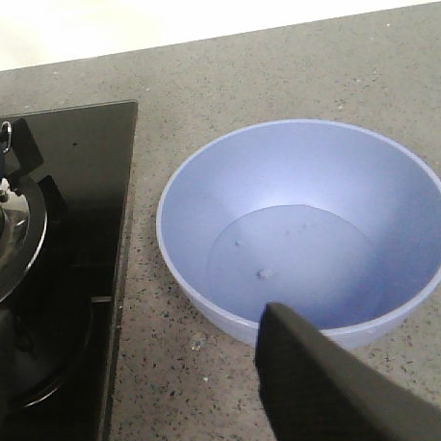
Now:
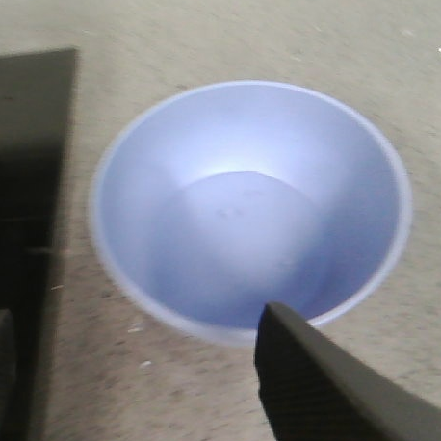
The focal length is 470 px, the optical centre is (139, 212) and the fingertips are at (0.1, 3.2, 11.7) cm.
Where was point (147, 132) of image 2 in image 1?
[201, 167]
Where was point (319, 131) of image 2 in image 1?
[364, 163]
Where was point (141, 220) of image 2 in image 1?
[199, 246]
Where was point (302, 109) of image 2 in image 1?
[347, 143]
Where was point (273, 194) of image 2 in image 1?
[324, 224]
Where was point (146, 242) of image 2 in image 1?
[205, 265]
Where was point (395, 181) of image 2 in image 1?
out of view
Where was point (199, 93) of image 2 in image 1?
[249, 131]
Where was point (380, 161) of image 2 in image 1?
[427, 190]
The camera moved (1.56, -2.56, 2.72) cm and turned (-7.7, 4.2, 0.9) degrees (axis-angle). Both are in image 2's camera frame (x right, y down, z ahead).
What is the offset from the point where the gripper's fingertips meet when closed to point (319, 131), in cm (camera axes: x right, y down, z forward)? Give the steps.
Same point in image 1: (364, 163)
Lens distortion: small
Corrected for the turn = (364, 163) rotated by (7.7, -4.2, -0.9) degrees = (326, 97)
Shift in y = 97 − 131 = -34 px
Pixels from centre = 97 − 212 = -115 px
Depth = (focal length × move down − pixels from centre × move ahead) / shift = (470 × (-2.56) − (-115) × 2.72) / (-34) = (-1203.2 − (-312.8)) / (-34) = -890.4 / (-34) = 26.2 cm
Right of the camera = (x − centre x) × depth / focal length = (319 − 139) × 26.2 / 470 = 10.0 cm
Down from the camera = (y − centre y) × depth / focal length = (131 − 212) × 26.2 / 470 = -4.5 cm
From the fingertips = (right, down, depth) − fingertips = (10.0, -4.5, 26.2) − (0.1, 3.2, 11.7) = (9.9, -7.7, 14.5) cm
Between the fingers? no
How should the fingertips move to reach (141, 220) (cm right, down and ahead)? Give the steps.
Same point in image 1: (199, 246)
Lens distortion: small
Corrected for the turn = (199, 246) rotated by (7.7, -4.2, -0.9) degrees = (164, 182)
Shift in y = 182 − 220 = -38 px
Pixels from centre = 182 − 212 = -30 px
Depth = (focal length × move down − pixels from centre × move ahead) / shift = (470 × (-2.56) − (-30) × 2.72) / (-38) = (-1203.2 − (-81.6)) / (-38) = -1121.6 / (-38) = 29.5 cm
Right of the camera = (x − centre x) × depth / focal length = (141 − 139) × 29.5 / 470 = 0.1 cm
Down from the camera = (y − centre y) × depth / focal length = (220 − 212) × 29.5 / 470 = 0.5 cm
From the fingertips = (right, down, depth) − fingertips = (0.1, 0.5, 29.5) − (0.1, 3.2, 11.7) = (0.0, -2.7, 17.8) cm
Between the fingers? no
